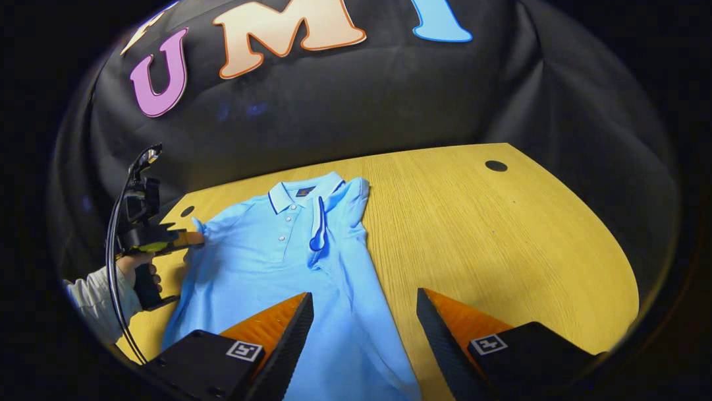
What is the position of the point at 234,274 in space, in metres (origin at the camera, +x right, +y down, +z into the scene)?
(-0.193, 0.129, 0.271)

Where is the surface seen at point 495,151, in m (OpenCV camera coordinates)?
(0.381, -0.156, 0.470)

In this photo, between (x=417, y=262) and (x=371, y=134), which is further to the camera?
(x=371, y=134)

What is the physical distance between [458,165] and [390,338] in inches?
16.50

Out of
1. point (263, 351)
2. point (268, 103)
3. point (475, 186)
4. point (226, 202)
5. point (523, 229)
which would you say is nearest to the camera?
point (263, 351)

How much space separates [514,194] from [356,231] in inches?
12.03

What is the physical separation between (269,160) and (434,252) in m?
0.485

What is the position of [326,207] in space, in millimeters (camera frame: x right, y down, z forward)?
(-52, 14, 369)

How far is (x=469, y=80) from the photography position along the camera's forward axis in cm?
41.4

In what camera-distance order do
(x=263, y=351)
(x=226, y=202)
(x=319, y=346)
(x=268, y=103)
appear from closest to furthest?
1. (x=263, y=351)
2. (x=319, y=346)
3. (x=268, y=103)
4. (x=226, y=202)

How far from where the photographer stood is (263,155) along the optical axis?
0.522 meters

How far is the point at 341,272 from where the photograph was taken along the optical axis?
0.246m

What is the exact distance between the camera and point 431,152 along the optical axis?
0.510 metres

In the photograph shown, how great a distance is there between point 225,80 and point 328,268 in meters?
0.536

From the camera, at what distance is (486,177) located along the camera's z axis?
376 millimetres

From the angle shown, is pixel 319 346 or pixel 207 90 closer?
pixel 319 346

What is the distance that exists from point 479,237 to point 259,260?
333 millimetres

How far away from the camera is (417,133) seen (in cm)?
51.5

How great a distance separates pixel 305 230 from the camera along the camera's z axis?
0.332 meters

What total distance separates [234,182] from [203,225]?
219 millimetres

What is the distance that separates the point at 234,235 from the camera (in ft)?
1.152

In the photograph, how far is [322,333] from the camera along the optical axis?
188mm

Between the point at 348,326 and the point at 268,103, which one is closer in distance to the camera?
the point at 348,326
